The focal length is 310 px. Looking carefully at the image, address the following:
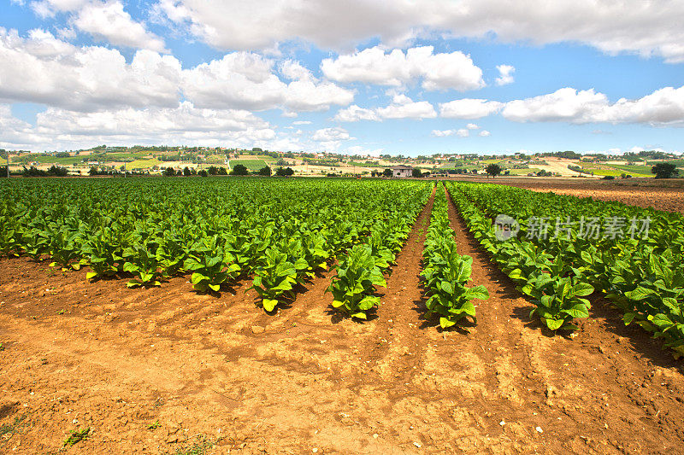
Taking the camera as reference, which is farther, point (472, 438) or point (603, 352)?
point (603, 352)

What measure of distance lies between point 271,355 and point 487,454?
3.11 meters

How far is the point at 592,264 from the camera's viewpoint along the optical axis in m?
6.80

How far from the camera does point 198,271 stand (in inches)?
269

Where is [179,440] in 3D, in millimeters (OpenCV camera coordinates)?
(-1641, 2165, 3182)

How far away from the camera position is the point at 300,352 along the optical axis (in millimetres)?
4984

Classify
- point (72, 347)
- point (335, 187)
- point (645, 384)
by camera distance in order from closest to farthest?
1. point (645, 384)
2. point (72, 347)
3. point (335, 187)

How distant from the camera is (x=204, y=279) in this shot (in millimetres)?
6914

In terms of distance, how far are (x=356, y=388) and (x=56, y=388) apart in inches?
145

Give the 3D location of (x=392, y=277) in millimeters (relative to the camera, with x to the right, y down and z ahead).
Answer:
(1447, 1411, 8938)

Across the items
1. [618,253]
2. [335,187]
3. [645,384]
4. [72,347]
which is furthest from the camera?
[335,187]

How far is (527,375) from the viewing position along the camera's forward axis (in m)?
4.44

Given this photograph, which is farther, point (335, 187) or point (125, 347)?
point (335, 187)

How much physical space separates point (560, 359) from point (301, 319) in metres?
4.32

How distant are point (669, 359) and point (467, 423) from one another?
11.3 feet

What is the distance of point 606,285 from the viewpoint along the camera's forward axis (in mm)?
6426

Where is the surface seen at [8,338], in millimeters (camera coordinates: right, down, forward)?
(-5413, 1807, 5105)

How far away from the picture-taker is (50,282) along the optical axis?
759 cm

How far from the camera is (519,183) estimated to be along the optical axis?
74.9 metres

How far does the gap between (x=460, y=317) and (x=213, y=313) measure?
4726 mm

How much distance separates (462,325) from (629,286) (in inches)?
123

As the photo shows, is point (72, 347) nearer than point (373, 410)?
No

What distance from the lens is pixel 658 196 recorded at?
35188mm
